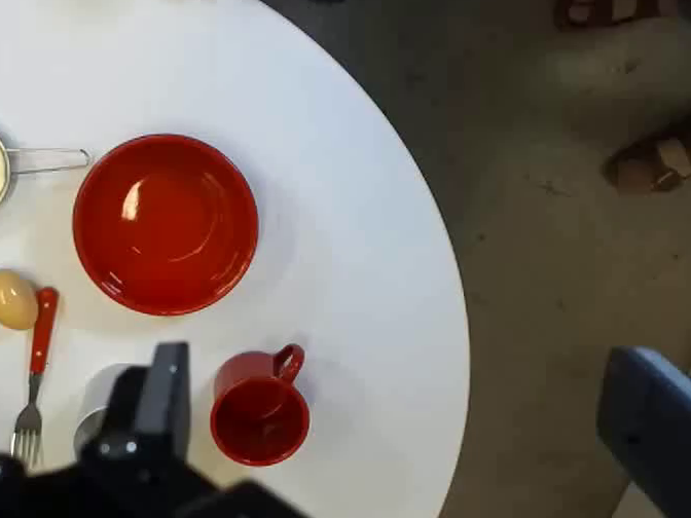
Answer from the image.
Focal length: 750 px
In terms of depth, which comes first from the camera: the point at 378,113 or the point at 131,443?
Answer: The point at 131,443.
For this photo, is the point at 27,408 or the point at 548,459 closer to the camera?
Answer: The point at 27,408.
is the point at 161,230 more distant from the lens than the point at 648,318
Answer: No.
